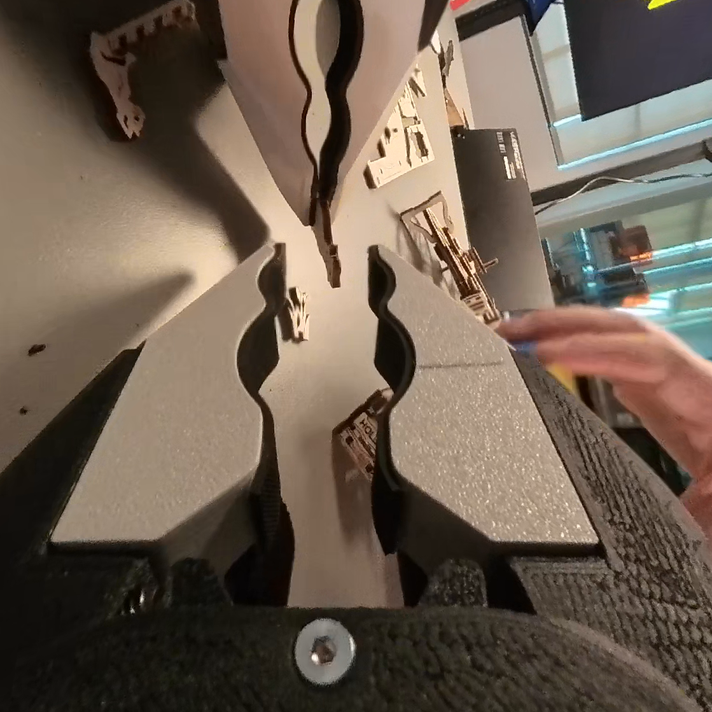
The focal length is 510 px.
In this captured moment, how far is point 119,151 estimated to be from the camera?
0.120 metres

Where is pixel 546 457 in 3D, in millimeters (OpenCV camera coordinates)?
(27, 14, 79)

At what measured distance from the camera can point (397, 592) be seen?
22.5 cm

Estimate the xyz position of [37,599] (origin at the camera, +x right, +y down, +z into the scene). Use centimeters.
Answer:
(-3.6, 2.7, 6.0)

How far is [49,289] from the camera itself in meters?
0.100

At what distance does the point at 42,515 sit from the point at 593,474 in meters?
0.075

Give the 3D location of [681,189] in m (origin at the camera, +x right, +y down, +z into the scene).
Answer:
(3.011, -1.577, 4.762)

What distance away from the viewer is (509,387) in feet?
0.293

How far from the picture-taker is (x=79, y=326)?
0.346 ft

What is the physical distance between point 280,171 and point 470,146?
1.828 feet

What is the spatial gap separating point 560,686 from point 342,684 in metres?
0.020

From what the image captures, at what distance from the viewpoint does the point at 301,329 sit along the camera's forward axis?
7.19 inches

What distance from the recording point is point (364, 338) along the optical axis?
239mm

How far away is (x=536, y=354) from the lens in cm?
23.5

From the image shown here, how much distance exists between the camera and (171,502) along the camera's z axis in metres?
0.070

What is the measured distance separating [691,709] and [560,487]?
0.083 feet
